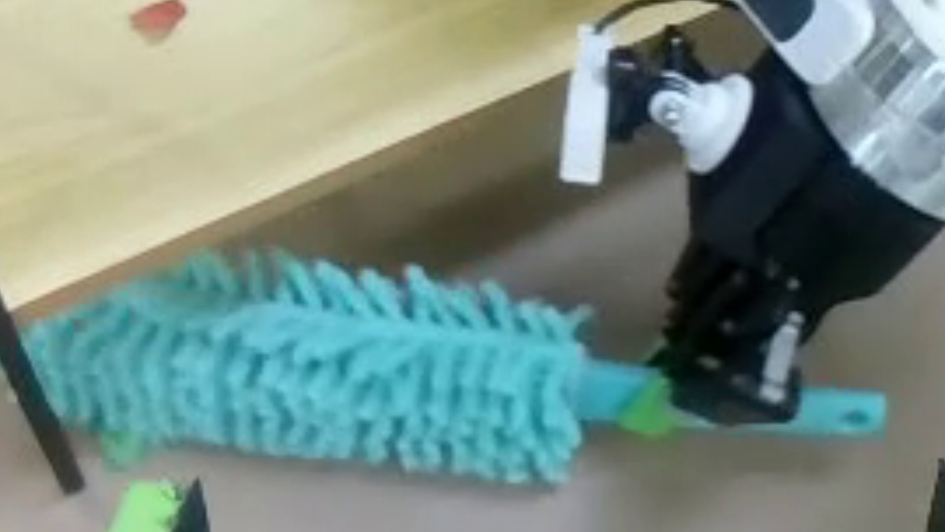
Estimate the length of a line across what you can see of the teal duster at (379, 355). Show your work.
Real size ≈ 8.6 cm
Edges: (373, 464), (384, 275)
Size in pixels = sqrt((384 - 373)^2 + (464 - 275)^2) = 189 px
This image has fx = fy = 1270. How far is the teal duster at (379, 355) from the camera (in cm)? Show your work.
Distance = focal length * real size / size in pixels = 1270 * 8.6 / 189 = 57.8 cm
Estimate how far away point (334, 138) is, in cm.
48.7
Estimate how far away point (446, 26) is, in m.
0.53
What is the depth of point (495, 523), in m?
0.57
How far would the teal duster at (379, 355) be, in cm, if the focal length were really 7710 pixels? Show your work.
Distance = focal length * real size / size in pixels = 7710 * 8.6 / 189 = 350.8 cm
